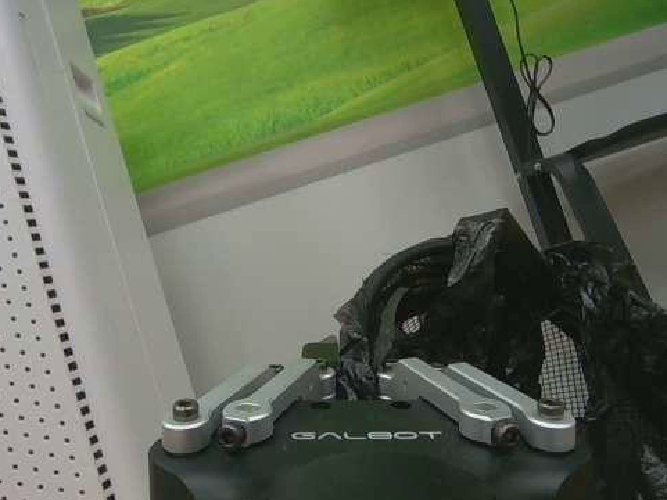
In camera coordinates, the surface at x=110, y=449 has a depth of 507 mm.
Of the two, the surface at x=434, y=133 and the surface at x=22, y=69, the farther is the surface at x=434, y=133.
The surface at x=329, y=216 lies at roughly 1035 mm from the camera.
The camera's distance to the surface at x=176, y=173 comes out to 1030 mm.
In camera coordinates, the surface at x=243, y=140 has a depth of 1035 mm.
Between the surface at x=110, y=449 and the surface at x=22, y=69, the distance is 382 mm.
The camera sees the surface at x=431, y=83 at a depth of 1045 mm.
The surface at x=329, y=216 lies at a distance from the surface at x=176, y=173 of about 302 mm.
